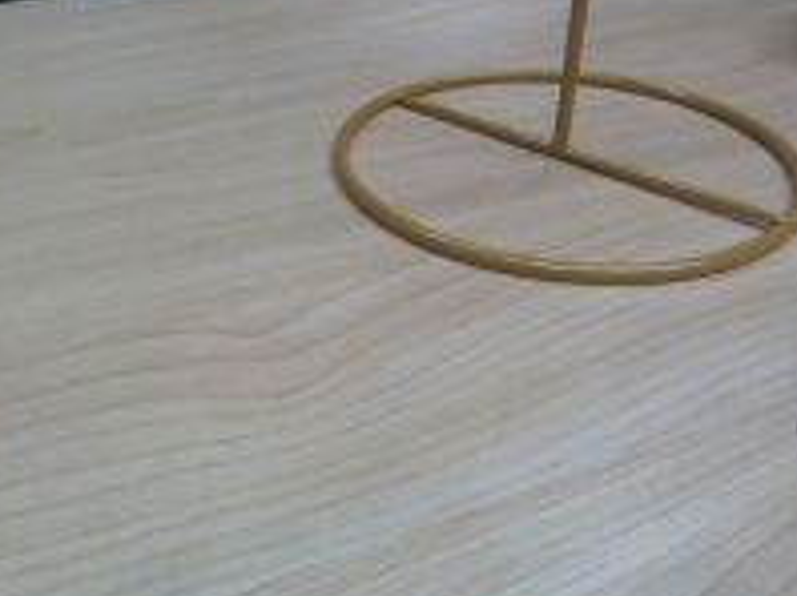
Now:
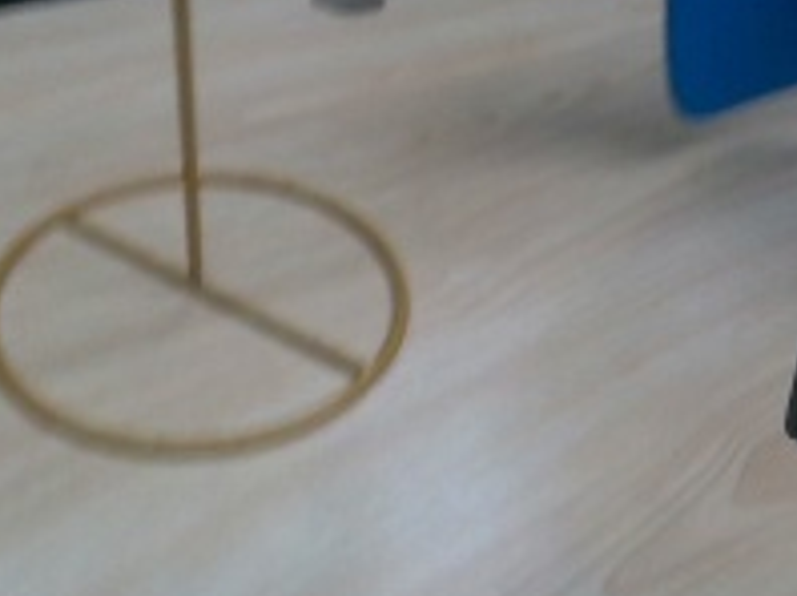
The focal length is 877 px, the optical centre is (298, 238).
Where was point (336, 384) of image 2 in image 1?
[747, 234]
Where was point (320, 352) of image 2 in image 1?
[719, 208]
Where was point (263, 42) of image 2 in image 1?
out of view
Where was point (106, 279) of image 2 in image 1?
[459, 145]
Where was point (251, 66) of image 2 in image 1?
[556, 2]
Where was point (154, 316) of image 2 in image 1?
[521, 173]
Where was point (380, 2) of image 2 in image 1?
out of view
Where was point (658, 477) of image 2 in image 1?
out of view
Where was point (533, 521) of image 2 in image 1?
out of view
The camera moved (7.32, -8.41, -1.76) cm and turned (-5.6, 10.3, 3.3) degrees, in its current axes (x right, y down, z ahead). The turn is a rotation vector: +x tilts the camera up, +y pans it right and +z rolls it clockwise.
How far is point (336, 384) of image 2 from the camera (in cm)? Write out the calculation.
Match in image 1: (747, 234)
Lens distortion: small
Without the rotation = (747, 234) rotated by (5.6, -10.3, -3.3) degrees = (562, 131)
Shift in y = 131 - 384 = -253 px
Pixels from centre = 131 - 238 = -107 px
Depth = (focal length * move down - pixels from centre * move ahead) / shift = (877 * (-8.41) - (-107) * (-1.76)) / (-253) = (-7375.57 - 188.32) / (-253) = -7563.89 / (-253) = 29.9 cm
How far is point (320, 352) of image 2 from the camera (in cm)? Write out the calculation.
Match in image 1: (719, 208)
Lens distortion: small
Without the rotation = (719, 208) rotated by (5.6, -10.3, -3.3) degrees = (537, 108)
Shift in y = 108 - 352 = -244 px
Pixels from centre = 108 - 238 = -130 px
Depth = (focal length * move down - pixels from centre * move ahead) / shift = (877 * (-8.41) - (-130) * (-1.76)) / (-244) = (-7375.57 - 228.8) / (-244) = -7604.37 / (-244) = 31.2 cm
